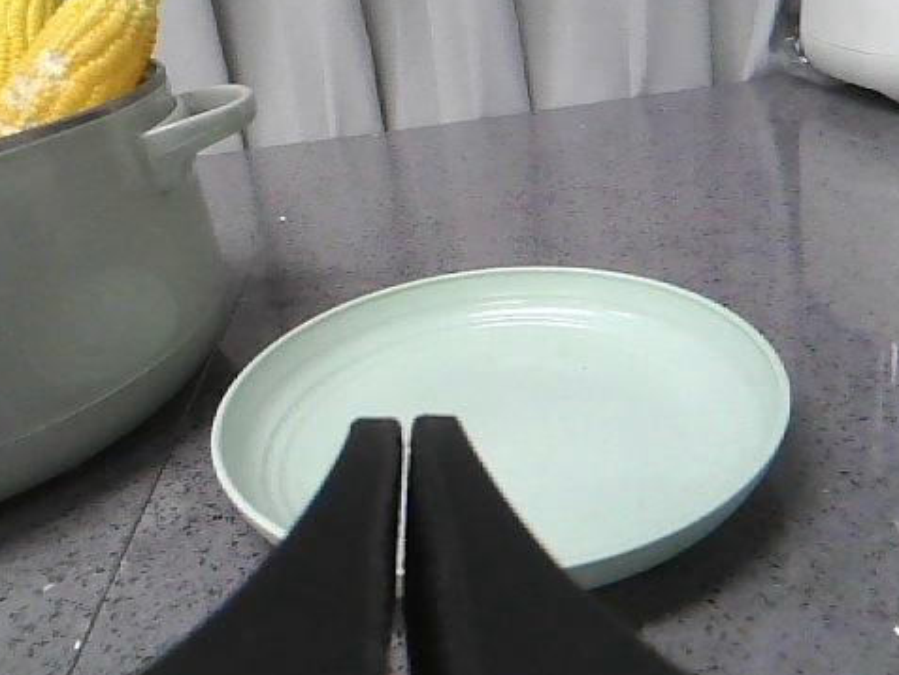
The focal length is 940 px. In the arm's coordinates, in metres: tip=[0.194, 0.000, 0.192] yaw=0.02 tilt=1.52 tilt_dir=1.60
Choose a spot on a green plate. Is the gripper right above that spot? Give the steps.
Green plate: at (513, 395)
Going straight down, the gripper lands: below the image
Error right in the image ≈ 0.031 m
Error up in the image ≈ 0.212 m
Image right, in the arm's axes = (cos(yaw), sin(yaw)) = (cos(0.02), sin(0.02)) = (1.000, 0.020)
Image up, in the arm's axes = (-sin(yaw), cos(yaw)) = (-0.020, 1.000)
Move = error right × image right + error up × image up = 0.031 × (1.000, 0.020) + 0.212 × (-0.020, 1.000) = (0.027, 0.213) m
Target = tip + move = (0.194, 0.000) + (0.027, 0.213) = (0.221, 0.213) m
Length of the move = √(0.027² + 0.213²) = 0.215 m
Lined up (within 0.02 m)? 0.215 ≥ 0.02, so no
